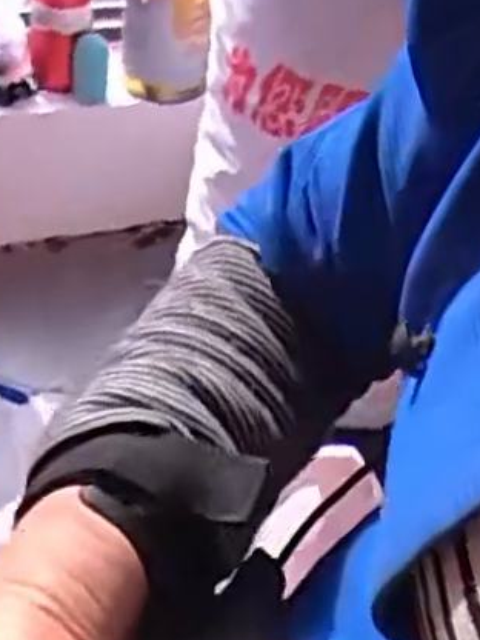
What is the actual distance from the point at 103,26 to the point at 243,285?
123.3 centimetres

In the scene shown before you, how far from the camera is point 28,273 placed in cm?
142.6

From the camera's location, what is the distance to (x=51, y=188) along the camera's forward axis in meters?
1.53

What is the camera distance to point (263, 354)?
33.3 cm

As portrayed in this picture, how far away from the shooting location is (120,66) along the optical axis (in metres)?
1.39

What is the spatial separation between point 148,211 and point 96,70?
256 mm

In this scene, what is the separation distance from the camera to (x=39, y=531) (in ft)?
0.91

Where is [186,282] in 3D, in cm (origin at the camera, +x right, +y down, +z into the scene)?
(-1.8, -1.3, 34.8)

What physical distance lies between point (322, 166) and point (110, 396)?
98 mm

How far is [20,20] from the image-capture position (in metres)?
1.39

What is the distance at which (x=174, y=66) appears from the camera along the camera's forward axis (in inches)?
54.78

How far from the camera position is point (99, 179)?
5.105 feet

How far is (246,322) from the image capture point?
1.105 ft

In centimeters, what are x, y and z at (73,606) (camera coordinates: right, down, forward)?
(-4.1, 7.1, 25.3)

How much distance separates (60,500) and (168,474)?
0.03 meters

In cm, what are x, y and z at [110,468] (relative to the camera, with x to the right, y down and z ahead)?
(-3.6, 4.1, 28.3)
